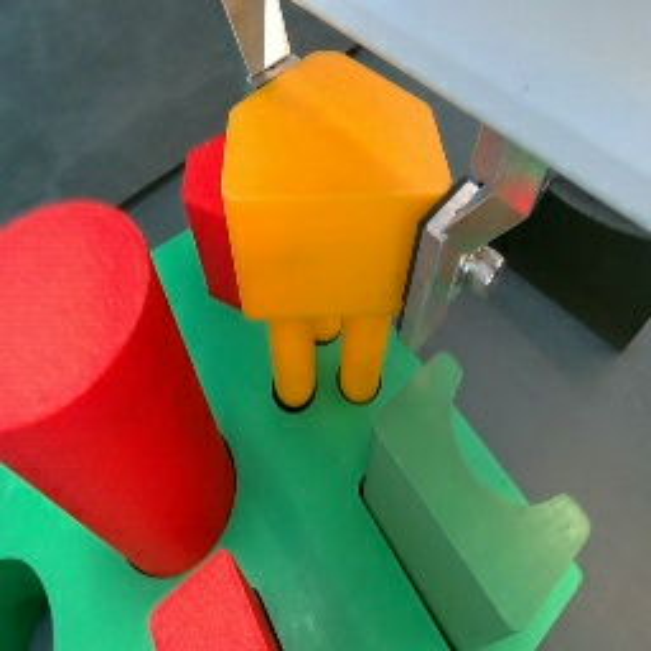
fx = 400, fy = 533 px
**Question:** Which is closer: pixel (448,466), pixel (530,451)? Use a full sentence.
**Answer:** Out of pixel (448,466) and pixel (530,451), closest to the camera is pixel (448,466).

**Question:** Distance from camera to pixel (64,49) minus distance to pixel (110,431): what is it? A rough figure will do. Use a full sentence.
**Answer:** Depth-wise, pixel (64,49) exceeds pixel (110,431) by 21 cm.

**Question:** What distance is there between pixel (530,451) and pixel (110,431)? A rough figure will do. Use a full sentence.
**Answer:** The segment joining pixel (530,451) and pixel (110,431) has a length of 22 cm.

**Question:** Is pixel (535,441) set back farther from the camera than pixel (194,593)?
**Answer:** yes

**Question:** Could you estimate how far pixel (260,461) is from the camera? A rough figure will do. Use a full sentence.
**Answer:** Measured from the camera, pixel (260,461) is 18 cm away.

